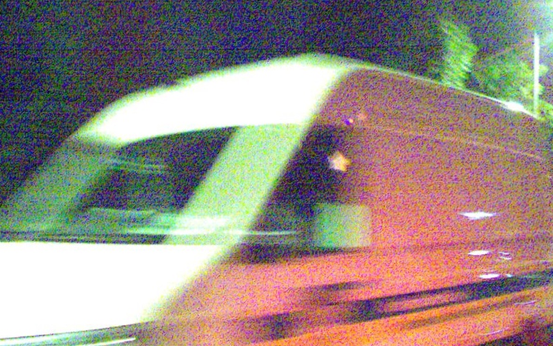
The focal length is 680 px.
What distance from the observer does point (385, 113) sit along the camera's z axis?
452cm

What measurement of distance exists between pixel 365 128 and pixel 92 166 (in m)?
1.81

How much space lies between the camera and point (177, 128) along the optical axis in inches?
159

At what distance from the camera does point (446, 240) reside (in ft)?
16.1

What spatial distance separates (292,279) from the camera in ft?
11.6

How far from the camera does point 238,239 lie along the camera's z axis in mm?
3195

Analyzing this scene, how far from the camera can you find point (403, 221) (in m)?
4.49

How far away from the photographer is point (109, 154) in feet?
15.4

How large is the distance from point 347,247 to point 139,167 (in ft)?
4.88

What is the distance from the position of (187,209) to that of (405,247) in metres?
1.57

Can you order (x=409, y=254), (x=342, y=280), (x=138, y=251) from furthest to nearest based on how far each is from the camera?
(x=409, y=254), (x=342, y=280), (x=138, y=251)

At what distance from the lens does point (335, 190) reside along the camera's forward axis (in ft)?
14.2

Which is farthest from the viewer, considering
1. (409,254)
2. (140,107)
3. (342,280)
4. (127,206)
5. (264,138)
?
(140,107)

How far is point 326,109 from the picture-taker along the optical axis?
4.02 metres

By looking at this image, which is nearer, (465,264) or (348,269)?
(348,269)

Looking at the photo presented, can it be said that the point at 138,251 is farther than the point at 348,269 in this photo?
No

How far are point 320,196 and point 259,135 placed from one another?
92 centimetres

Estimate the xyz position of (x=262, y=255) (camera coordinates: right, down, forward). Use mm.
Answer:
(-70, 381, 3321)

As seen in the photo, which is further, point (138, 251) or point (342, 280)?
point (342, 280)

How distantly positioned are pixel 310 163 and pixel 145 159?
105cm

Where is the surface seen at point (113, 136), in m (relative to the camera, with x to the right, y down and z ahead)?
(-1.06, -0.24, 4.38)

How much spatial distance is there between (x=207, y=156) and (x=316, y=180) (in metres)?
1.16

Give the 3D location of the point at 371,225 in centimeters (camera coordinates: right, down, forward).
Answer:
(53, 30, 416)
